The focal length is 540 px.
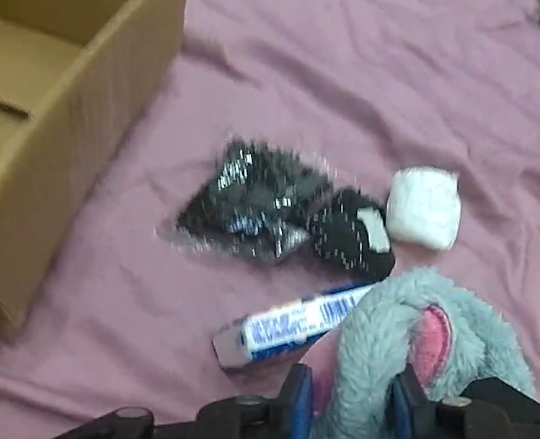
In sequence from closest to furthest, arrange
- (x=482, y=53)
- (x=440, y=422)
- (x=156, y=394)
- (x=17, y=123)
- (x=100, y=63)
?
(x=440, y=422) → (x=100, y=63) → (x=156, y=394) → (x=17, y=123) → (x=482, y=53)

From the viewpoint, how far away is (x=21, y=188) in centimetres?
17.6

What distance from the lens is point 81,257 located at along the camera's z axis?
25.4 cm

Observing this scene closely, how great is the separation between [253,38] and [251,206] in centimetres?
13.0

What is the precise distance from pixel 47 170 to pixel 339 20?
0.910ft

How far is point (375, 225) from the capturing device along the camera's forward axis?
28.4cm

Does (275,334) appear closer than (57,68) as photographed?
Yes

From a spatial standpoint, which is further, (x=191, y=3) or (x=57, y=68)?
(x=191, y=3)

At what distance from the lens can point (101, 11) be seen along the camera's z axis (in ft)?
0.948

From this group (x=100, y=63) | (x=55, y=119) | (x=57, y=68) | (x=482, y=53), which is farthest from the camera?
(x=482, y=53)

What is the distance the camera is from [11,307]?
19.4 cm

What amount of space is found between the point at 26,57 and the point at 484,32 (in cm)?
38.8

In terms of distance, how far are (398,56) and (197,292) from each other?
24.7 centimetres

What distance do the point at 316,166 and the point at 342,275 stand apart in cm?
6.4

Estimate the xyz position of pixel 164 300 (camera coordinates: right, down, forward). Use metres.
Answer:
(-0.052, 0.038, 0.258)

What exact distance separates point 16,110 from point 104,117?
3.31 inches

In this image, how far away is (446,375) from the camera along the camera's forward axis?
0.454 ft

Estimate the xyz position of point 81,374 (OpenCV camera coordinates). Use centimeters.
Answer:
(-8.7, 6.8, 22.7)

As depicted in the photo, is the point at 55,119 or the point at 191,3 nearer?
the point at 55,119

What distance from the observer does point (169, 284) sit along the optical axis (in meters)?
0.262

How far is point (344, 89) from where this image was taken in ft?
1.107

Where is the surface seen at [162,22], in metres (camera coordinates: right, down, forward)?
(-0.056, -0.099, 0.256)

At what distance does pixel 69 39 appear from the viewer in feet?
1.023
